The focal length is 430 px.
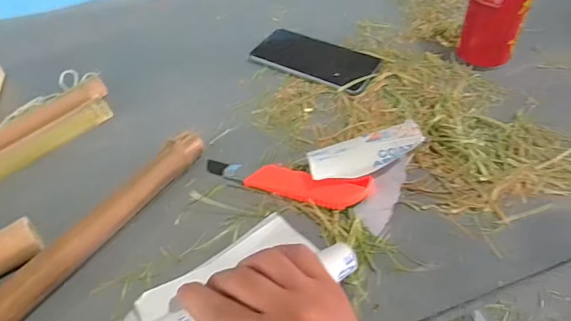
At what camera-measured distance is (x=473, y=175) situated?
40.7 centimetres

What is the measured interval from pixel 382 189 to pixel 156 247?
0.693 feet

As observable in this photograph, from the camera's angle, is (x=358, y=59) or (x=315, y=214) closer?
(x=315, y=214)

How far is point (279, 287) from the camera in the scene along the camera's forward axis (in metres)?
0.273

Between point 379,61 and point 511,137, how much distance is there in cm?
18.2

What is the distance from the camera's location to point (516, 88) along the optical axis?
49.1 cm

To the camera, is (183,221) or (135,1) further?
(135,1)

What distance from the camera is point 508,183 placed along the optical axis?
39.7 centimetres

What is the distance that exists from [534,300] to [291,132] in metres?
1.155

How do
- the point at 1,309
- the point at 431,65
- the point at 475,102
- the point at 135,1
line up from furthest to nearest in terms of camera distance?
the point at 135,1 → the point at 431,65 → the point at 475,102 → the point at 1,309

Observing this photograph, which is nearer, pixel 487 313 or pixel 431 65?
pixel 431 65

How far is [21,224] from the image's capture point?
37.1 cm

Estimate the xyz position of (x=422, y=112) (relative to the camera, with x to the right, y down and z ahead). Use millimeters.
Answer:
(150, -52, 467)

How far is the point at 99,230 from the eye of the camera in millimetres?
380

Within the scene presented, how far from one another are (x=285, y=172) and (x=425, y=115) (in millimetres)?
171

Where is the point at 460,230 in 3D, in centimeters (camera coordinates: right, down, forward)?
(15.2, 6.1, 37.0)

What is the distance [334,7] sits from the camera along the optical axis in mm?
631

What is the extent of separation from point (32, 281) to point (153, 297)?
0.105 m

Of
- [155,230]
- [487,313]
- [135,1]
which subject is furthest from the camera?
[487,313]

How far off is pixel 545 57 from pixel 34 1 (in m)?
1.152

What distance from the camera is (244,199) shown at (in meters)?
0.412

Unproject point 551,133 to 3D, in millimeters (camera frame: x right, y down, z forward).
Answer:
(275, -28, 439)

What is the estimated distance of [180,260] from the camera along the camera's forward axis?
0.374 m
